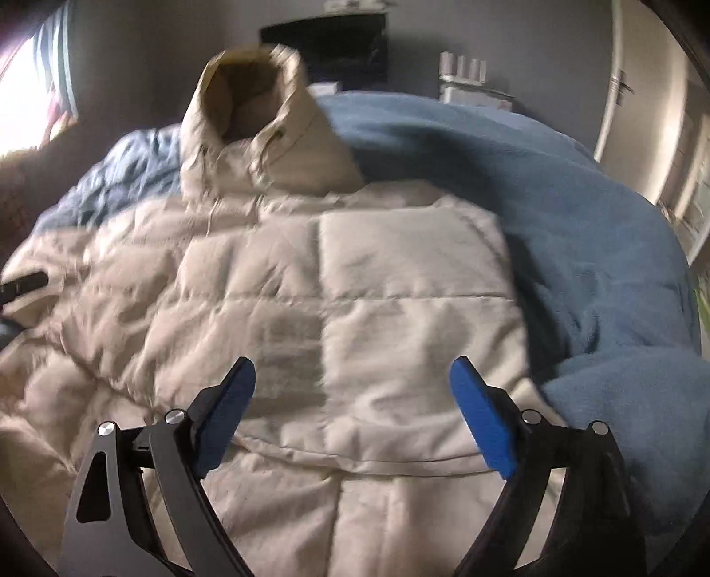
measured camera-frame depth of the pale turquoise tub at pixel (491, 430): not found
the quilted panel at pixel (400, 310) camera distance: 16.3 centimetres
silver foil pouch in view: nope
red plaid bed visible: nope
